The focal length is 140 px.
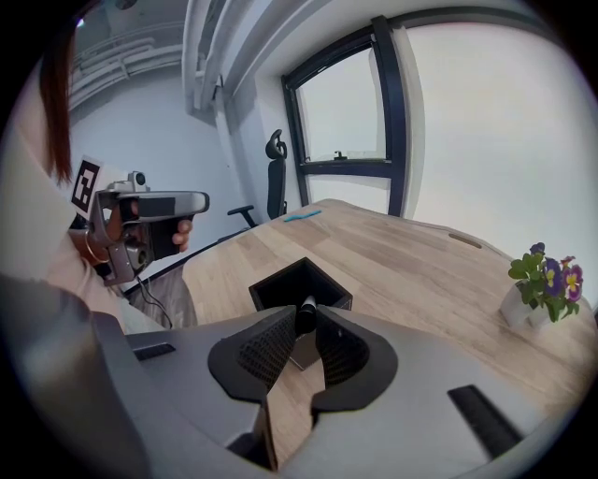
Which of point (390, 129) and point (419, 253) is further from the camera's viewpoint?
point (390, 129)

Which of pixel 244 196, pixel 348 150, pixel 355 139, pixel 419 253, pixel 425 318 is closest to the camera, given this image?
pixel 425 318

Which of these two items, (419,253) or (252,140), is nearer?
(419,253)

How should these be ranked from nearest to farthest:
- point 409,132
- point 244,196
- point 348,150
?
point 409,132, point 348,150, point 244,196

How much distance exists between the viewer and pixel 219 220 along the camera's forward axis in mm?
1844

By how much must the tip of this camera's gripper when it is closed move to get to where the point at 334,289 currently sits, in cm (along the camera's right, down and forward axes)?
(3.8, 0.2, 3.9)

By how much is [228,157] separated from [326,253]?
1651mm

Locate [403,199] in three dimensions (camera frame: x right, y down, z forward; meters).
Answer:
(0.535, -0.216, 0.680)

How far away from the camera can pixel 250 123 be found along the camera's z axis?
1.076 m

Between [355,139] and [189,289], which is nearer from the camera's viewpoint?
[189,289]

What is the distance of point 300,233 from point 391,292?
1.120ft

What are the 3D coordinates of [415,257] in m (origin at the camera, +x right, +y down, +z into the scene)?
(0.275, 0.048, 0.304)

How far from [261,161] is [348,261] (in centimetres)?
132.0

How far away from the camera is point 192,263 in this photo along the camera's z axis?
437 millimetres

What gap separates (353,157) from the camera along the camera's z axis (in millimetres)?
883

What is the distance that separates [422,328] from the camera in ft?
0.549

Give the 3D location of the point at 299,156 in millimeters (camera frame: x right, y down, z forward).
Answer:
(-67, -764, 1204)

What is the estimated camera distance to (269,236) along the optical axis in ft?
1.705

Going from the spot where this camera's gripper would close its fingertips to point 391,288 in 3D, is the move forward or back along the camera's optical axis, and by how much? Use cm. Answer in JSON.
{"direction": "forward", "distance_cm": 14.4}

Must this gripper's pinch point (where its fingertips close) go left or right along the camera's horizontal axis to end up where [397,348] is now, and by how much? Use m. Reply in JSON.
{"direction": "right", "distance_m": 0.045}

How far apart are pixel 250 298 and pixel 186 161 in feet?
6.692

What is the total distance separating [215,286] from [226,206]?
1.860m

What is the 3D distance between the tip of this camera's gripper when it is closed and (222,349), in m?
0.068

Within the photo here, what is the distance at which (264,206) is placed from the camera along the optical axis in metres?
1.595

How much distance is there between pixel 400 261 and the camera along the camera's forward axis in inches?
12.06

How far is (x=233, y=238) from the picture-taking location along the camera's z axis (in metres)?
0.556

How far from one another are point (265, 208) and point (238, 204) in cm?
52.0
